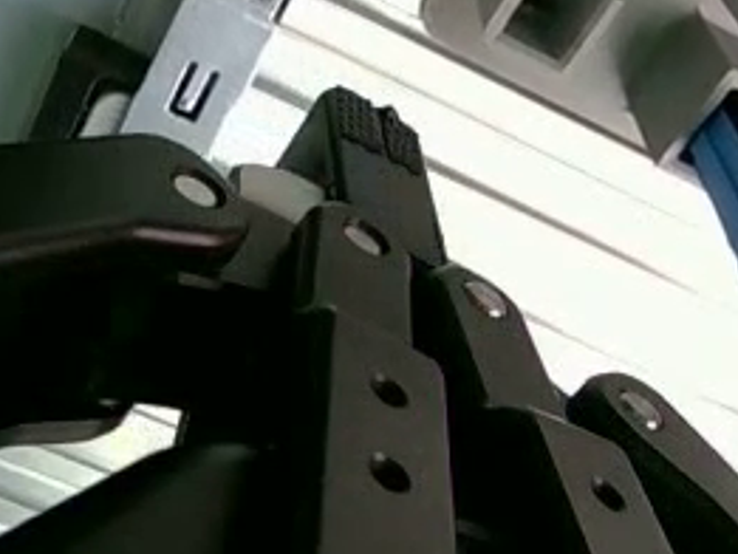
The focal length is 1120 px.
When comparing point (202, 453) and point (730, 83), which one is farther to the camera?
point (730, 83)

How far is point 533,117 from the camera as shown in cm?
39.2

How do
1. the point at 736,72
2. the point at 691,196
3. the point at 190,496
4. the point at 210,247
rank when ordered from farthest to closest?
the point at 691,196 → the point at 736,72 → the point at 210,247 → the point at 190,496

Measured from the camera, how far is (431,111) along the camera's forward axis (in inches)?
15.35

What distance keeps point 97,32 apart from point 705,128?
0.209 m

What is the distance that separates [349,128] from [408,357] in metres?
0.055

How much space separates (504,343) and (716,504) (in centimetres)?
2.7

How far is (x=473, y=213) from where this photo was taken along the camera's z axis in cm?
41.3

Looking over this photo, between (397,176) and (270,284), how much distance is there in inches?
1.41

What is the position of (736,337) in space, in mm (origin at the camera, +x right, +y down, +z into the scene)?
(142, 23, 447)

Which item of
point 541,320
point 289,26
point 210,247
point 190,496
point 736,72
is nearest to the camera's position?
point 190,496

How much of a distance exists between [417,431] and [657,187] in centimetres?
33.2

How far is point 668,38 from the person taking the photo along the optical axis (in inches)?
14.52

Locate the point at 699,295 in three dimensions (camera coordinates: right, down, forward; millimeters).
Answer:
(125, 7, 435)

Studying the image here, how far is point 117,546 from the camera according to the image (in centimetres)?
7.6

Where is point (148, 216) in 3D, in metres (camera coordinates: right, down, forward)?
(-0.021, -0.006, 0.105)

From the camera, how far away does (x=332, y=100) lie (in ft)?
0.524

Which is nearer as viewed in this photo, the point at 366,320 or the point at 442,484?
the point at 442,484

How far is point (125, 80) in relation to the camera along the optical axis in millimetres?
197

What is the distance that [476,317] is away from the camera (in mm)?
124

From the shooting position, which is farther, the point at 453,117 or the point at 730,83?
the point at 453,117

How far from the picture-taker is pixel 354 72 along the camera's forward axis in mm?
381

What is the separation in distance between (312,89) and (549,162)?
89mm
